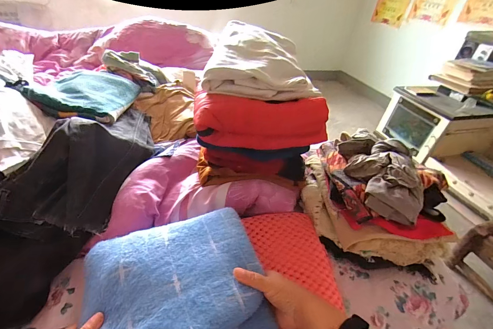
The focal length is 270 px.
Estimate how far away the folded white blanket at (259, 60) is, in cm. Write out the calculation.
Endpoints: (201, 79), (320, 94)
Physical size ≈ 23.9 cm
Size in the image = √((320 - 201)² + (94 - 79)²) = 120 px
Depth = focal length × physical size / size in the image = 270 × 23.9 / 120 = 53.8 cm
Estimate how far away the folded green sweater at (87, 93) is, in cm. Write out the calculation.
Endpoints: (21, 87), (134, 100)
Physical size ≈ 29.7 cm
Size in the image = √((134 - 21)² + (100 - 87)²) = 114 px
Depth = focal length × physical size / size in the image = 270 × 29.7 / 114 = 70.3 cm
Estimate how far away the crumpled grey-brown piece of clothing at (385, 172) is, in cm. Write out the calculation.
Endpoints: (356, 130), (416, 222)
Physical size ≈ 21.5 cm
Size in the image = √((416 - 356)² + (222 - 130)²) = 110 px
Depth = focal length × physical size / size in the image = 270 × 21.5 / 110 = 52.8 cm
